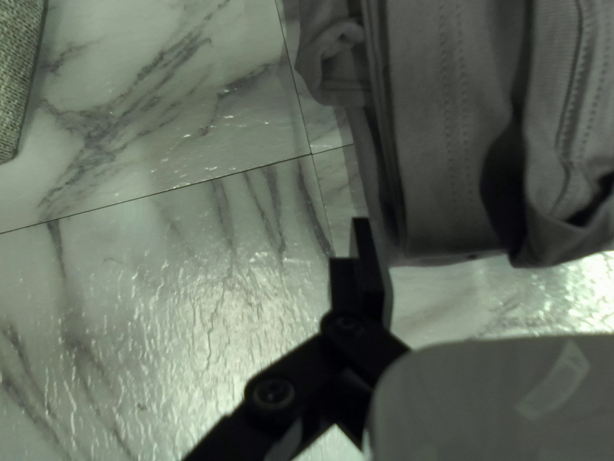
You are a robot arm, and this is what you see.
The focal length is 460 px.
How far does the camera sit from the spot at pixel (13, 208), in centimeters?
23.0
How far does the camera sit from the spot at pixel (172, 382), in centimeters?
22.5
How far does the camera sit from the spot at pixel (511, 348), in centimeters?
7.9
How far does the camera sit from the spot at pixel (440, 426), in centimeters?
6.8
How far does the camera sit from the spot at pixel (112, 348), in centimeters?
22.8
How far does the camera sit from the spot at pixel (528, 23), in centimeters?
15.7
